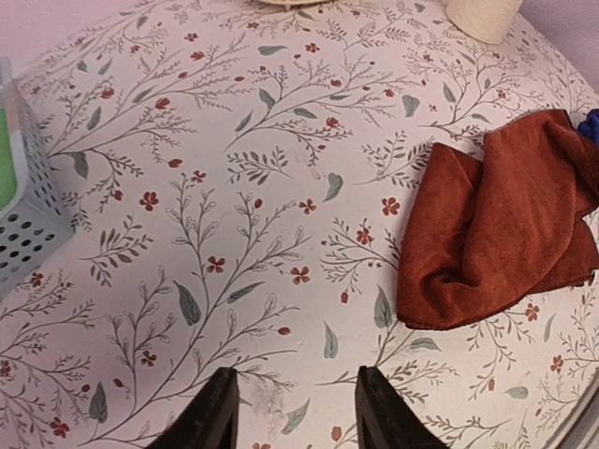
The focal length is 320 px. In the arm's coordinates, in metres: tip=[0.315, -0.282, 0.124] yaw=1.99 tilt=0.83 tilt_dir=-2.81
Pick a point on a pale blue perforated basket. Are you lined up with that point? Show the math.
Pale blue perforated basket: pixel (33, 234)
Where the gripper would land if it went straight down: (283, 360)
Error right in the picture ≈ -0.189 m
Error up in the picture ≈ 0.072 m
Picture right, in the arm's axes = (cos(yaw), sin(yaw)) = (cos(1.99), sin(1.99)) = (-0.407, 0.913)
Picture up, in the arm's axes = (-sin(yaw), cos(yaw)) = (-0.913, -0.407)
Move = error right · picture right + error up · picture up = -0.189 · (-0.407, 0.913) + 0.072 · (-0.913, -0.407) = (0.011, -0.202) m
Goal = tip + move = (0.315, -0.282) + (0.011, -0.202) = (0.326, -0.484) m
Distance to move = √(0.011² + (-0.202)²) = 0.202 m
Lined up (within 0.02 m)? 0.202 ≥ 0.02, so no
